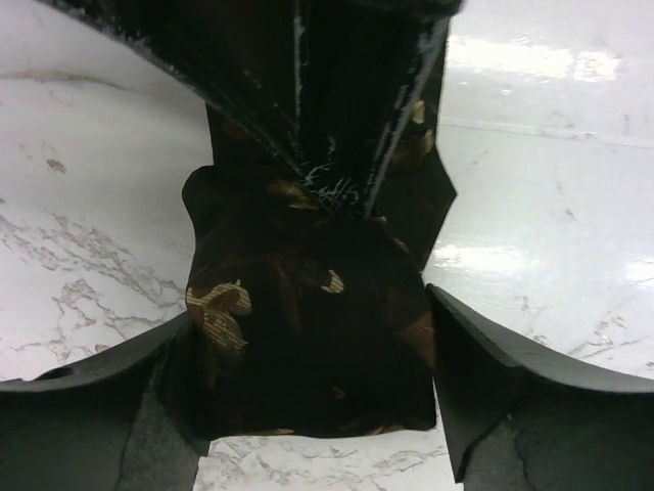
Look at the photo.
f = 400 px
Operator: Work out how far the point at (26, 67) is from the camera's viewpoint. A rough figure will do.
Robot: 0.14 metres or so.
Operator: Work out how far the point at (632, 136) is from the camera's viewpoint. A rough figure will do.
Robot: 0.14 metres or so.
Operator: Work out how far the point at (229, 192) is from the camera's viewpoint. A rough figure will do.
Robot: 0.12 metres or so.
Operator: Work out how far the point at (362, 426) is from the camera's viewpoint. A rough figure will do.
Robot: 0.11 metres or so.
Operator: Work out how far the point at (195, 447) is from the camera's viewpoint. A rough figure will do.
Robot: 0.11 metres or so.
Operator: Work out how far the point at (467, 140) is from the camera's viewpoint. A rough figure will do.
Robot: 0.14 metres or so.
